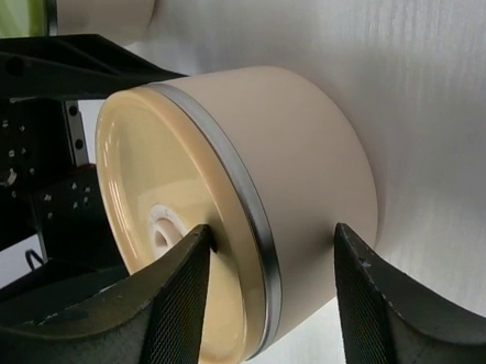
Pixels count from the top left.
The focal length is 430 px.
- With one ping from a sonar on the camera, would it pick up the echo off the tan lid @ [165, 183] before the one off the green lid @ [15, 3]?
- yes
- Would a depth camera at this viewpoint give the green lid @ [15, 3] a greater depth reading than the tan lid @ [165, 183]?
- yes
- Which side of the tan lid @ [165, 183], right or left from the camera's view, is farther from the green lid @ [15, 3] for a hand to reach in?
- right
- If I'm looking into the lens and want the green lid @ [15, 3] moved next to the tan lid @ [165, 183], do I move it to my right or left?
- left
